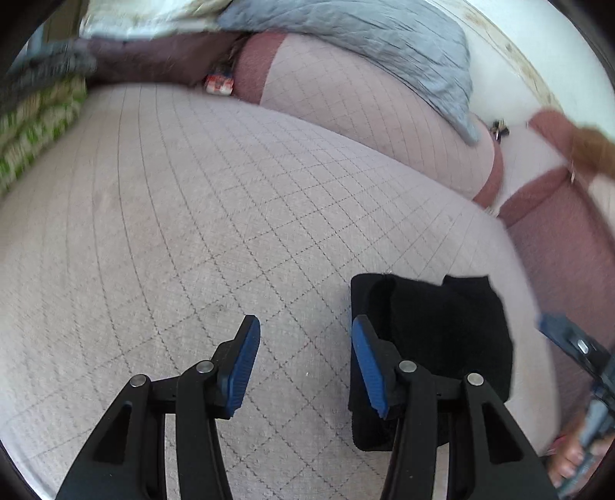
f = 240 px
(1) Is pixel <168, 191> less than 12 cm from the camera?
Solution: No
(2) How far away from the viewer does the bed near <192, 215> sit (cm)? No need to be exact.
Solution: 21 cm
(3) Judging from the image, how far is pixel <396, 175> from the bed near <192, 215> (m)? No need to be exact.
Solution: 0.36 m
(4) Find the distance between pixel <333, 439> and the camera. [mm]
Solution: 137 mm
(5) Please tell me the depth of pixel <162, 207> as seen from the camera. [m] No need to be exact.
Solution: 0.20 m
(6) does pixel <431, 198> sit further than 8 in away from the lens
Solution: Yes
